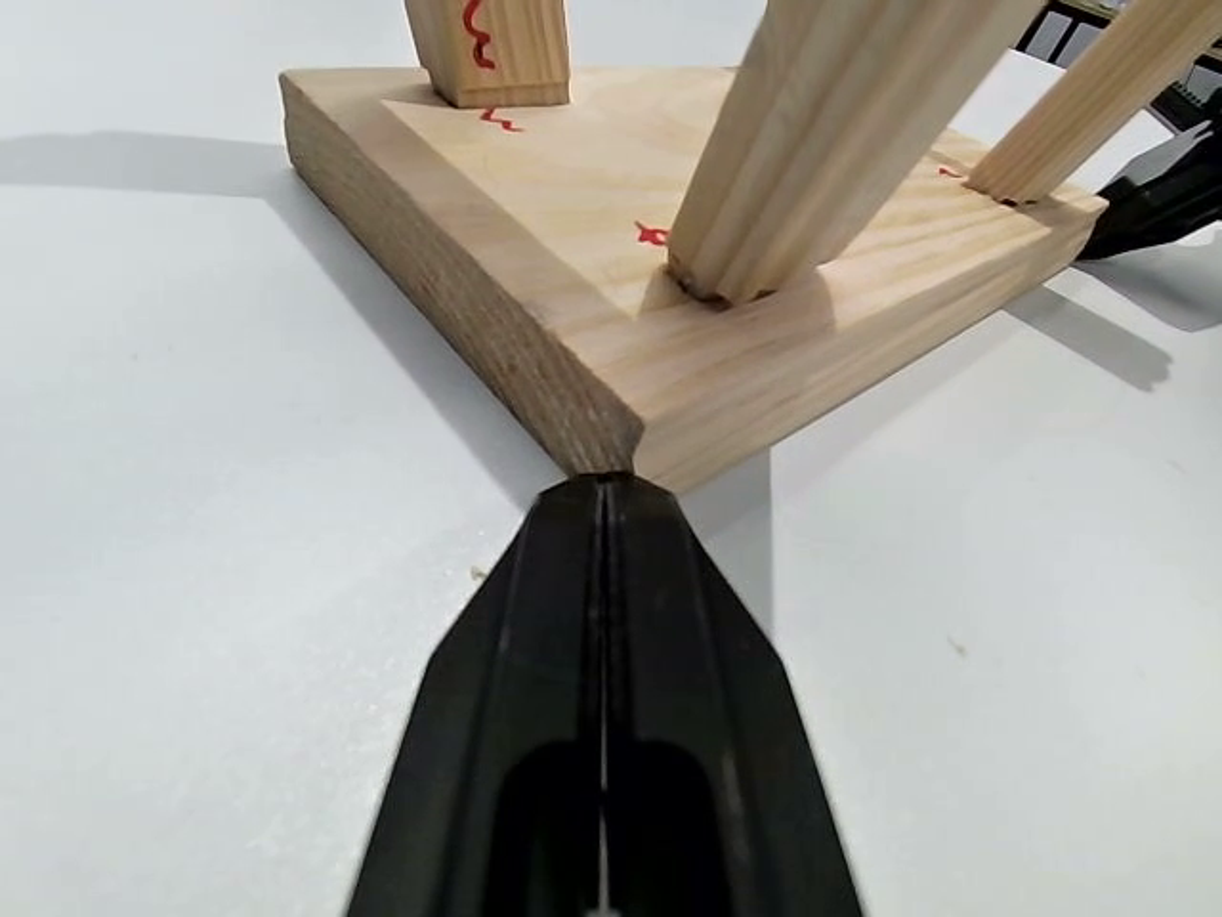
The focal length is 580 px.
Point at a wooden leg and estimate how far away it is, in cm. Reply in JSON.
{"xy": [1156, 37], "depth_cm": 15.4}
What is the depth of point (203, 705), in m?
0.075
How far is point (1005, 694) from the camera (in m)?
0.093
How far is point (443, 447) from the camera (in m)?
0.109
